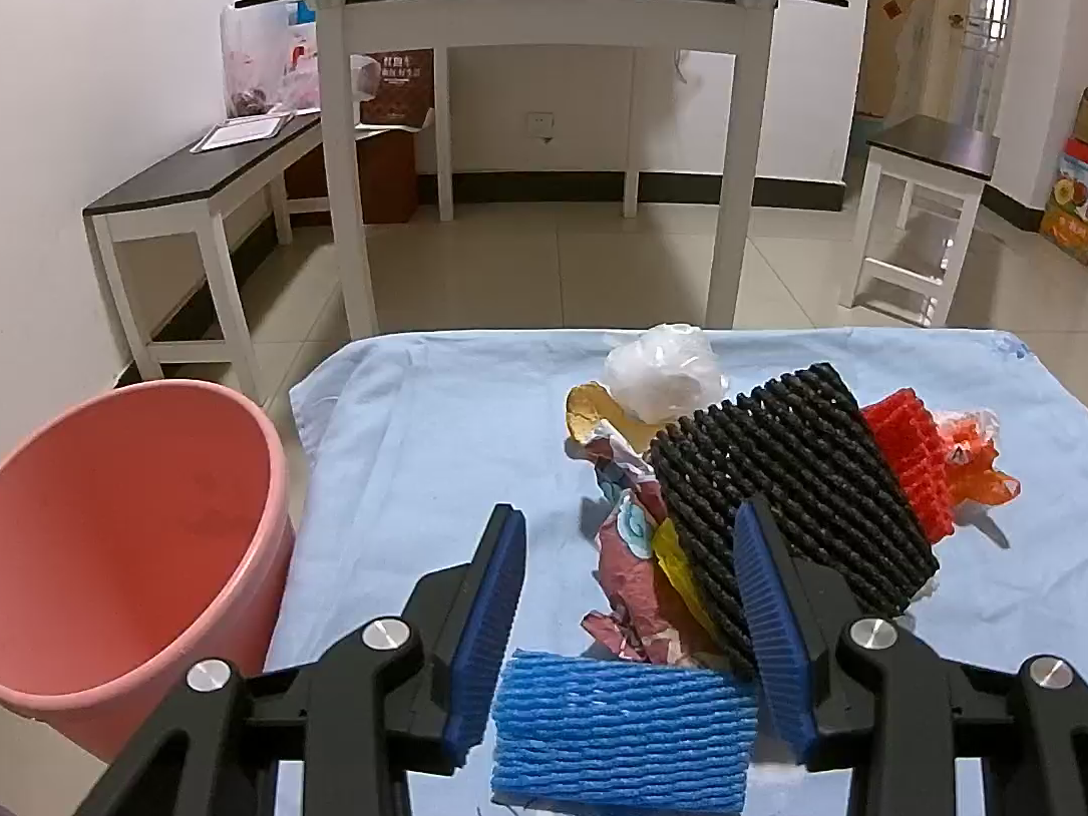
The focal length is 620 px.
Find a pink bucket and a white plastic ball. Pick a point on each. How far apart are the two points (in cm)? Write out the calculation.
Pink bucket: pixel (116, 541), depth ≈ 28.8 cm
White plastic ball: pixel (668, 371), depth ≈ 31.9 cm
Gap across the image ≈ 37.5 cm
Depth gap = 31.9 − 28.8 = 3.1 cm
Straight-line distance = √(gap across the image² + depth gap²) = √(37.5² + 3.1²) = 37.6 cm
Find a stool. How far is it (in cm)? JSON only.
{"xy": [935, 144], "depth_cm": 140.9}
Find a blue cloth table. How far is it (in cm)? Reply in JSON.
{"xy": [447, 401], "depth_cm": 35.1}
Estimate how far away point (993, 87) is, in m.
2.522
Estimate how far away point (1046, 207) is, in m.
2.303
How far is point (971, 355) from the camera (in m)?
0.419
